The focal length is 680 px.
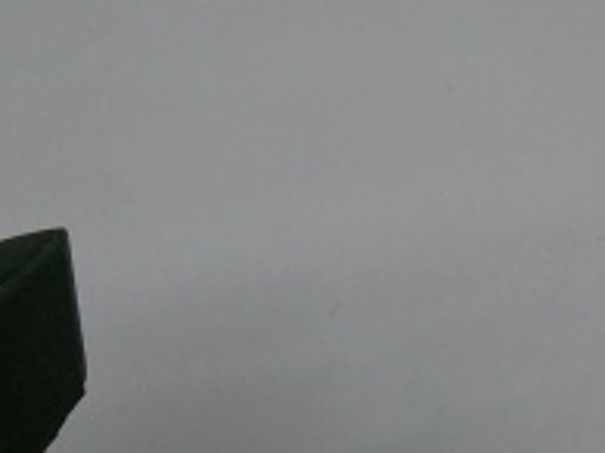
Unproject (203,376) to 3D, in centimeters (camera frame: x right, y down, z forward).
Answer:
(-2.6, 4.0, 18.2)

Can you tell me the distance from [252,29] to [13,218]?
4.43 inches

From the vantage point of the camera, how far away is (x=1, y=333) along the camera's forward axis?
0.075 metres

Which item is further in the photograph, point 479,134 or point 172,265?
point 479,134

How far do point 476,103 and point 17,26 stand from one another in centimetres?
16.7

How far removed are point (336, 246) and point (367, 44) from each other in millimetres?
94

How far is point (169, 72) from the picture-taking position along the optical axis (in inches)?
9.54

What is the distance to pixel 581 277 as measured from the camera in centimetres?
21.1

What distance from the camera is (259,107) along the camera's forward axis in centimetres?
23.8

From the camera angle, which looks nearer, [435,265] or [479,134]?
[435,265]

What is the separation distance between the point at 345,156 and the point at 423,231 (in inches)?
1.48

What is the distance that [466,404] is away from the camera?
0.602 feet

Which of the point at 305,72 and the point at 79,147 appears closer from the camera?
the point at 79,147

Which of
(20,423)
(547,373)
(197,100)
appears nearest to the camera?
(20,423)

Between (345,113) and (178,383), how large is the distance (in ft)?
0.369

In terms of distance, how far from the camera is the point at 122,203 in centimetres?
21.0

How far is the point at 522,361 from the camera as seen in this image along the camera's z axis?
7.59 inches

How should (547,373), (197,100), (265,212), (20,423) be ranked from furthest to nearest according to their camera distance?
(197,100) > (265,212) > (547,373) > (20,423)

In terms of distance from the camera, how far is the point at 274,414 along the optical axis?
0.178 metres

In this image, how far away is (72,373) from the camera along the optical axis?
9.1cm

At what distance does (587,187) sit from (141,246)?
0.153 meters

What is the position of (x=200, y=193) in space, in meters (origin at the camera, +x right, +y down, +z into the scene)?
(-0.031, -0.010, 0.215)

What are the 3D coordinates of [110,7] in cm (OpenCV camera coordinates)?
(-7.0, -8.1, 25.8)
